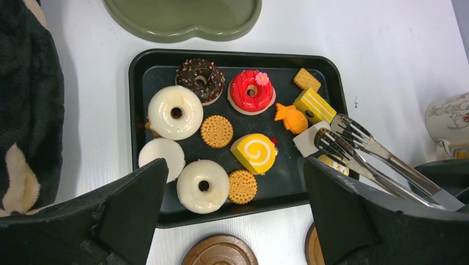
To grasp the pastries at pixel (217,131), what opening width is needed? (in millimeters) 49 mm.
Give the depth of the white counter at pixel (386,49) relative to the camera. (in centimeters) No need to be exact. 50 cm.
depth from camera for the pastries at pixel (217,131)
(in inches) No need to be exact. 14 in.
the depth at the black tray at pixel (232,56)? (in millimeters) 364 mm.
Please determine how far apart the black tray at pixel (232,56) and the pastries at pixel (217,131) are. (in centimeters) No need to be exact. 12 cm.
